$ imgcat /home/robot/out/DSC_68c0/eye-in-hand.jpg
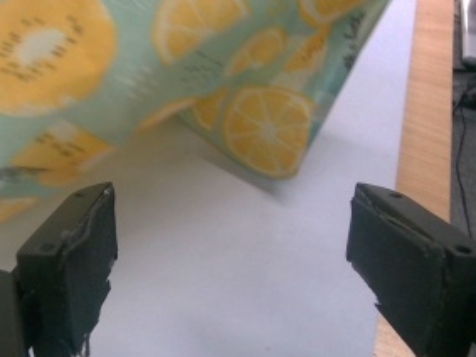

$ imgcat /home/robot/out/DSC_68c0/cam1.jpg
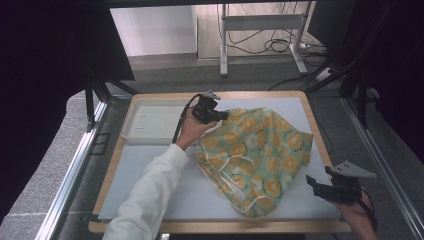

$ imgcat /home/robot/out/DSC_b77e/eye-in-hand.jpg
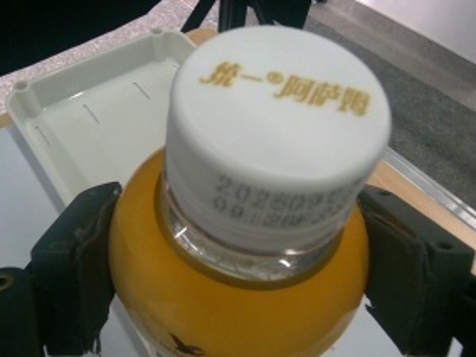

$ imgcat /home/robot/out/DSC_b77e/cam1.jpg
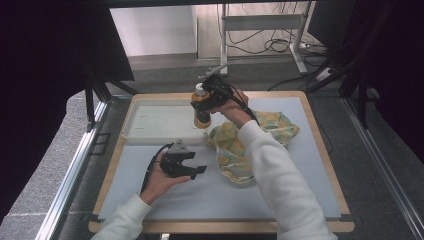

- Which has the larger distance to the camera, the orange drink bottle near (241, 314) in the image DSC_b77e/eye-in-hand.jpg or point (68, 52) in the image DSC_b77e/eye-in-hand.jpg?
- Point (68, 52) in the image DSC_b77e/eye-in-hand.jpg lies farther out.
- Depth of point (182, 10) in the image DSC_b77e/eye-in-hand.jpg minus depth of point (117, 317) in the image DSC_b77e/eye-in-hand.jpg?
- That's about 1339 mm.
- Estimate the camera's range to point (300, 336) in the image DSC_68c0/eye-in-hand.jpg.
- That's 168 mm.
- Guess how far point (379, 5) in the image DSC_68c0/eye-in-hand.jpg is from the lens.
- Roughly 172 mm from the viewpoint.
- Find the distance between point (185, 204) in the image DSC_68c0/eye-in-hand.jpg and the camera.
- It's 199 mm away.
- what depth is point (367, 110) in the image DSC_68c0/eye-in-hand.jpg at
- Approximately 257 mm.
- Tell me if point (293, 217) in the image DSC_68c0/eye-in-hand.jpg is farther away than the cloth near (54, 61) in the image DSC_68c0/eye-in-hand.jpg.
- Yes
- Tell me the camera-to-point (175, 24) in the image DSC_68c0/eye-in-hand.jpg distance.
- Around 121 mm.
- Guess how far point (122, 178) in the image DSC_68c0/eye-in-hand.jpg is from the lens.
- I'd estimate 203 mm.
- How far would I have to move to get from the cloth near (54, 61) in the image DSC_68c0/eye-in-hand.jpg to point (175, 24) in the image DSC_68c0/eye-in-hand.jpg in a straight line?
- Best guess: 41 mm.
